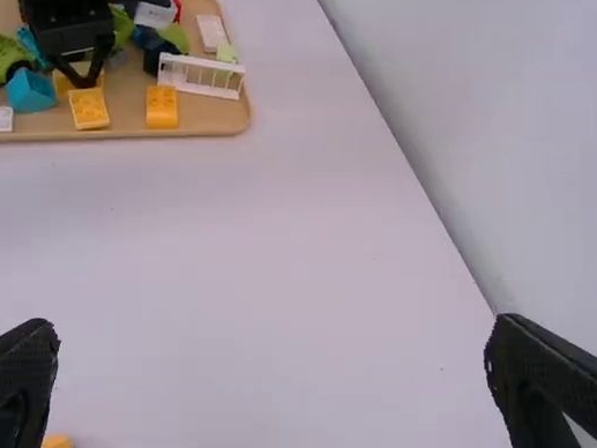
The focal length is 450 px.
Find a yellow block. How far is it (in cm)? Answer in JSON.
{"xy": [90, 113], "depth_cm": 45.2}
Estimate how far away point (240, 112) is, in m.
0.532
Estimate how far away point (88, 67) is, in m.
0.463
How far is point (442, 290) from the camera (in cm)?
45.9
